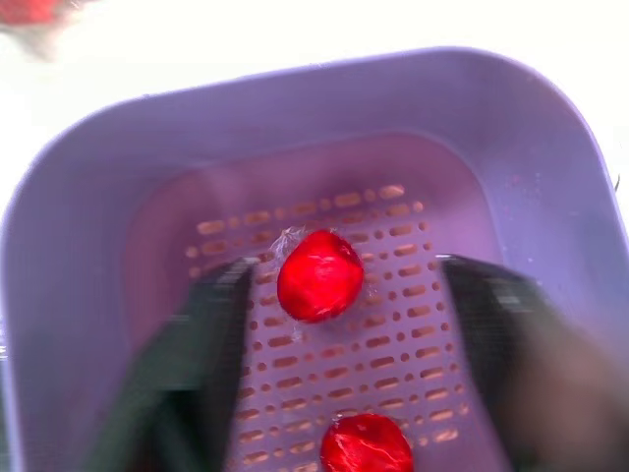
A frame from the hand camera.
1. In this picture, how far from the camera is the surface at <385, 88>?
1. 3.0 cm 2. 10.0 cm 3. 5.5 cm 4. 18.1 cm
2
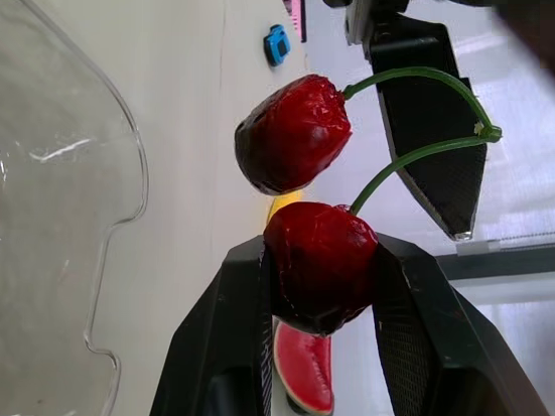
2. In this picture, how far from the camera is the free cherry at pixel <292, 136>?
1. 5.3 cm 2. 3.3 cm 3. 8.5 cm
3
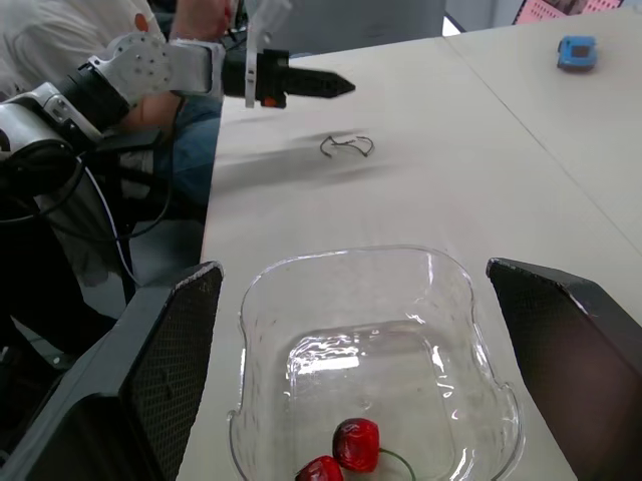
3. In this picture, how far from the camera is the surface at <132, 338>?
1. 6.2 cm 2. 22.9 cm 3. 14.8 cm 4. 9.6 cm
1
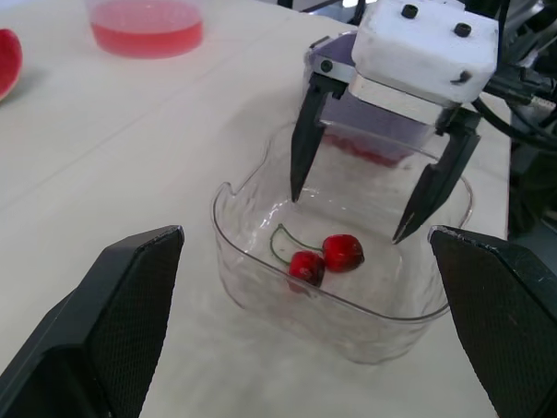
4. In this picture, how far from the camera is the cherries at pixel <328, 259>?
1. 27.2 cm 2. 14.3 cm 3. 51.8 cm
1
